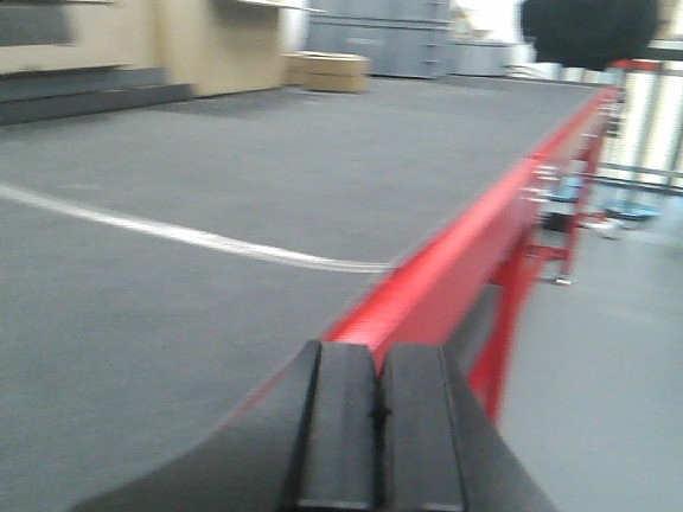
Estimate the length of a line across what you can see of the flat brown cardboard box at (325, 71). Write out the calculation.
True span ≈ 19.6 cm
Edges: (303, 70), (366, 74)
Span in the image = sqrt((366 - 303)^2 + (74 - 70)^2) = 63 px
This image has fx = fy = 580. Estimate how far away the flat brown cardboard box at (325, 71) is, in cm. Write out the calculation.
Depth = focal length * true span / span in the image = 580 * 19.6 / 63 = 180.4 cm
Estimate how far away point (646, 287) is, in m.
2.865
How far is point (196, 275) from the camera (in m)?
0.481
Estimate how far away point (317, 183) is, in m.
0.774
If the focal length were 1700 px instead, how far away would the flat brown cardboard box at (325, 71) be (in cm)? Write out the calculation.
Depth = focal length * true span / span in the image = 1700 * 19.6 / 63 = 528.9 cm
